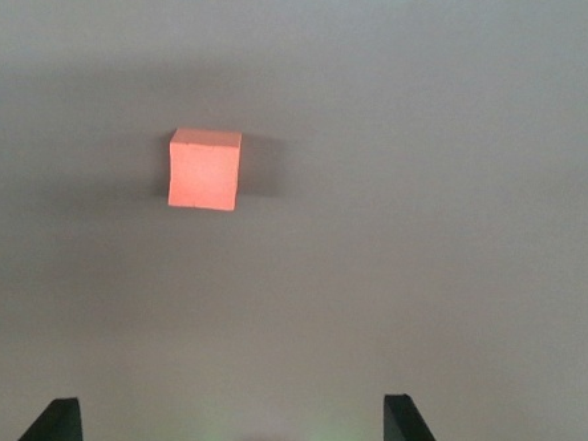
> the orange block near <203, 156>, width
Options: 0.034 meters | 0.059 meters
0.059 meters
